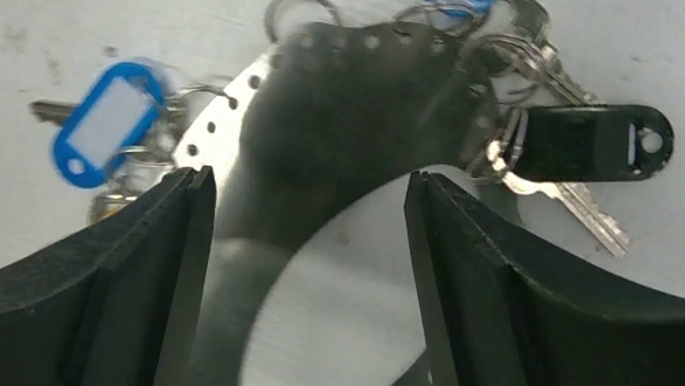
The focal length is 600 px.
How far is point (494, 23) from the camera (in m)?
0.17
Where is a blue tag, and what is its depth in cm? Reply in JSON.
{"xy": [108, 123], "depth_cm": 19.1}
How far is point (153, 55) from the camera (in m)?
0.19
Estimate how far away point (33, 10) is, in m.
0.19
